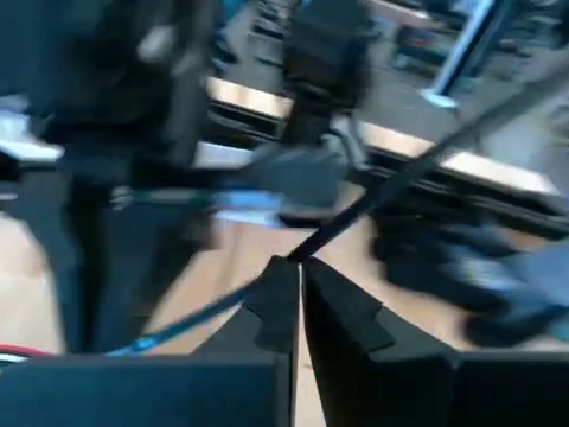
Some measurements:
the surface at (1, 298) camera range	23cm
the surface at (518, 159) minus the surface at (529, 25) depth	-91cm
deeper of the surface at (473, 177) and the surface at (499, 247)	The surface at (473, 177)
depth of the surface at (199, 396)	3cm
